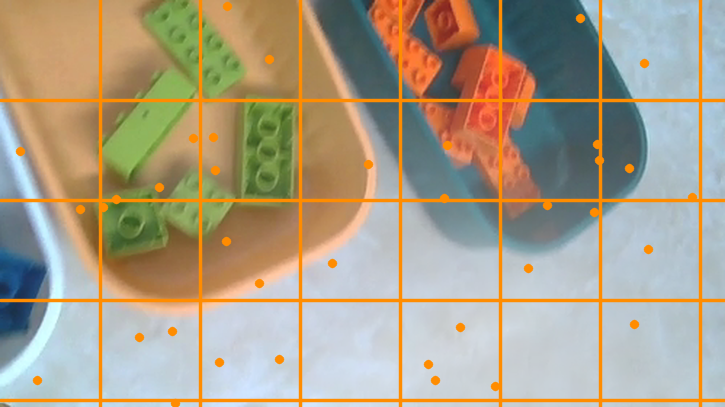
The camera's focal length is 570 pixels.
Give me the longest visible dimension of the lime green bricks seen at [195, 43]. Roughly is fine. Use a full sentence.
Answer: At full length, the lime green bricks seen at [195, 43] measure close to 0.06m.
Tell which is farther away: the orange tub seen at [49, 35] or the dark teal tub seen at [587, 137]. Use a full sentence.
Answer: Comparing the dark teal tub seen at [587, 137] and the orange tub seen at [49, 35], the more distant object is the dark teal tub.
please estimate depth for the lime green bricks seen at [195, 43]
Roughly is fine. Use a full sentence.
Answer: The depth of the lime green bricks seen at [195, 43] is 0.35m.
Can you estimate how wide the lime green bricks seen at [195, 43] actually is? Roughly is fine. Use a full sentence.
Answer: The physical width of the lime green bricks seen at [195, 43] comes out to 0.03m.
